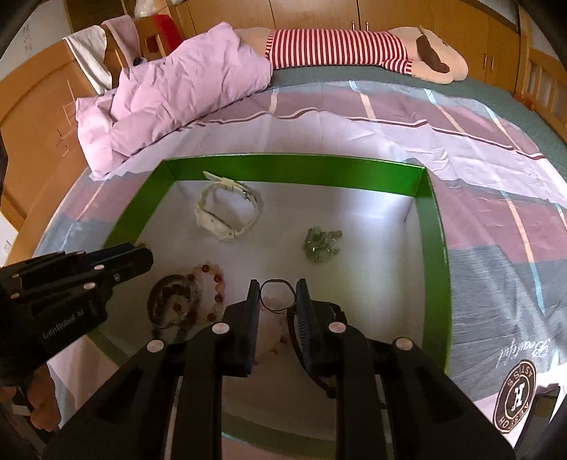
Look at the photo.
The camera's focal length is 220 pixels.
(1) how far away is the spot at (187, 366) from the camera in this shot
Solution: Measured from the camera, the spot at (187, 366) is 55 mm away.
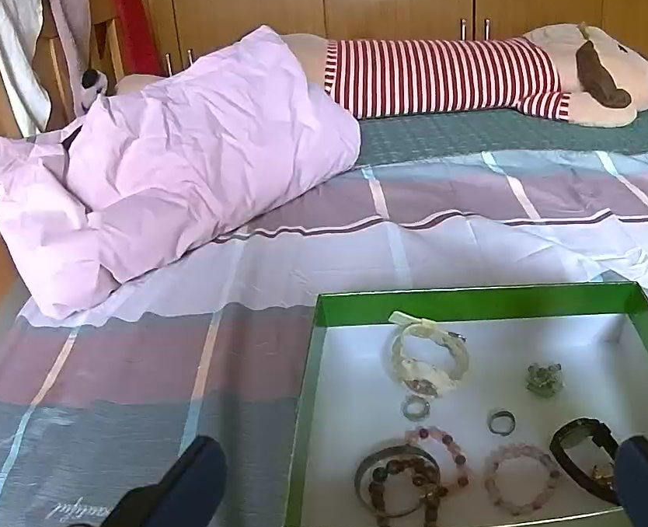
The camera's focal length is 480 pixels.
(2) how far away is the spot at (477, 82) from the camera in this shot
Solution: Measured from the camera, the spot at (477, 82) is 950 mm away.
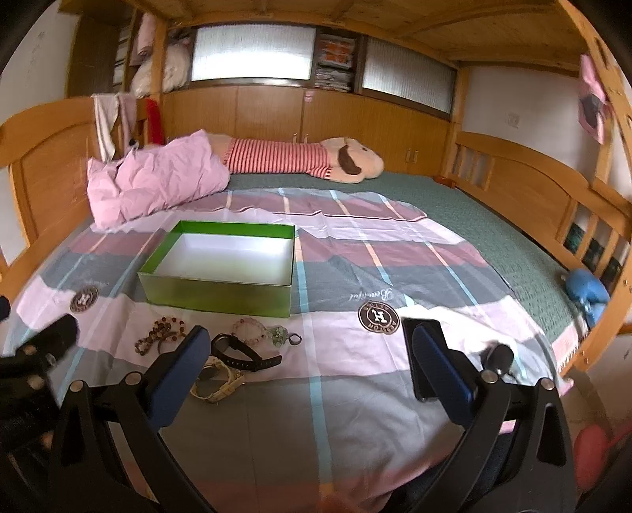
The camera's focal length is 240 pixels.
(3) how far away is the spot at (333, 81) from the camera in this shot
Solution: Measured from the camera, the spot at (333, 81) is 1333 mm away.
